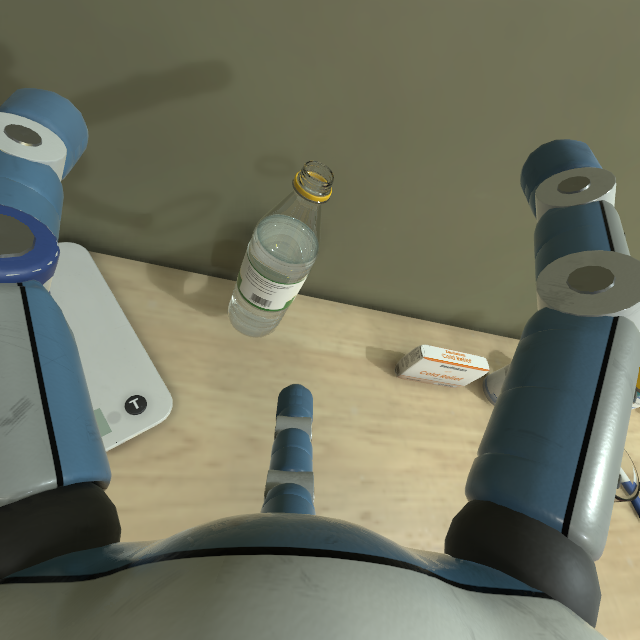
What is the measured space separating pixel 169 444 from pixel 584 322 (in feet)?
1.143

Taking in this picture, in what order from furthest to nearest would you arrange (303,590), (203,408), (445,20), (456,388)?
(456,388), (203,408), (445,20), (303,590)

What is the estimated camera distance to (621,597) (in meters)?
0.437

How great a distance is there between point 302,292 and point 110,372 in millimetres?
246

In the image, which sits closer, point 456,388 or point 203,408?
point 203,408

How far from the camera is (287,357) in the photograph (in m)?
0.431

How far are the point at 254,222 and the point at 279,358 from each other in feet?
0.510

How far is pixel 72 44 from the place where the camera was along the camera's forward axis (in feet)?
0.808

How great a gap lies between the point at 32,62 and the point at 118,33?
0.068 m

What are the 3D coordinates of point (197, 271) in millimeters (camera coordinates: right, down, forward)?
(-150, -59, 446)

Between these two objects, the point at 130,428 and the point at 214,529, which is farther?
the point at 130,428

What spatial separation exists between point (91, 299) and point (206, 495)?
218 millimetres

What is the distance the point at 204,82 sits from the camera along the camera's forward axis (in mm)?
269

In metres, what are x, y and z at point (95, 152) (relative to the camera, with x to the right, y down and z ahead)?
(-0.192, -0.143, 0.312)

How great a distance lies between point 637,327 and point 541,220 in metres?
0.035

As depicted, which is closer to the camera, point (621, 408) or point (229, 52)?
point (621, 408)

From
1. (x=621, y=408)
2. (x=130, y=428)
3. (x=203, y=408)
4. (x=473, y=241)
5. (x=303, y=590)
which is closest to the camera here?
(x=303, y=590)

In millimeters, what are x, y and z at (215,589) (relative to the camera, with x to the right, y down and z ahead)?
(-8, 20, 27)

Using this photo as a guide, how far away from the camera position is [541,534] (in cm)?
4.7

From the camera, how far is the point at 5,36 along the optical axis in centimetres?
24.1

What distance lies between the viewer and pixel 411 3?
0.773 feet

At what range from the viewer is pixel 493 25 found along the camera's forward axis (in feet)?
0.812

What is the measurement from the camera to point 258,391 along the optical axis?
1.298 ft
